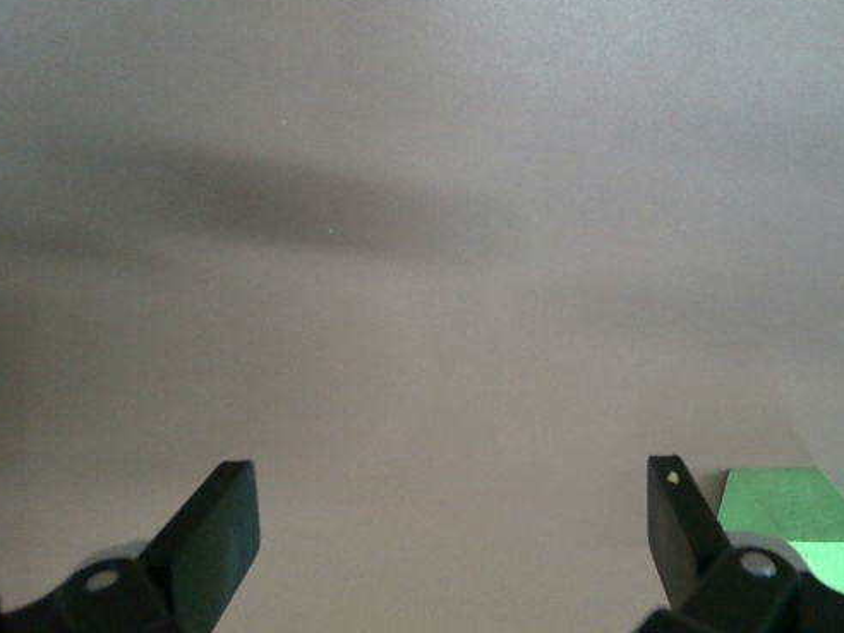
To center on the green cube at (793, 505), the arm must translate right.
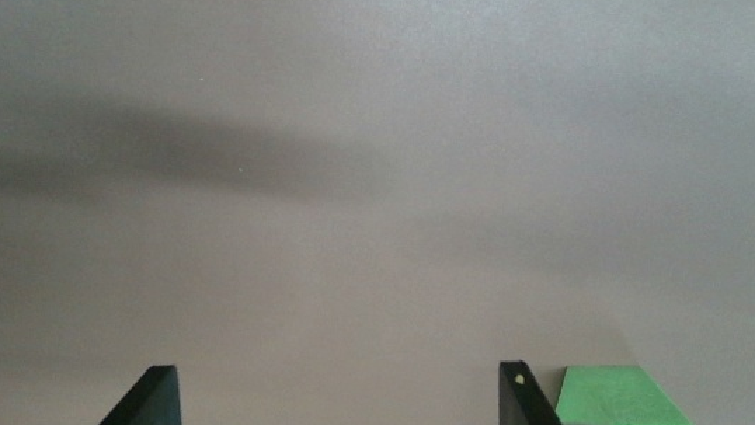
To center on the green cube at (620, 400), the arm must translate right.
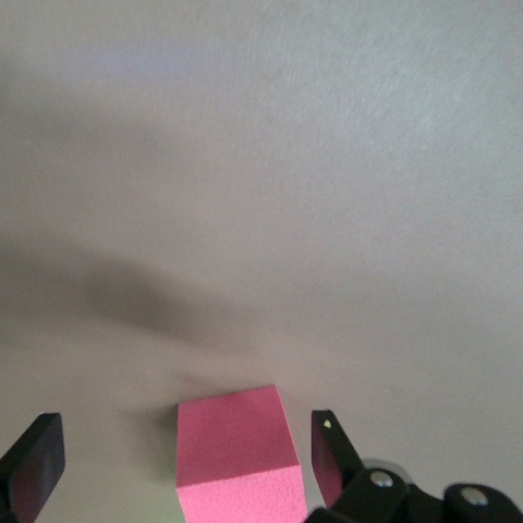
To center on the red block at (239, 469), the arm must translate right.
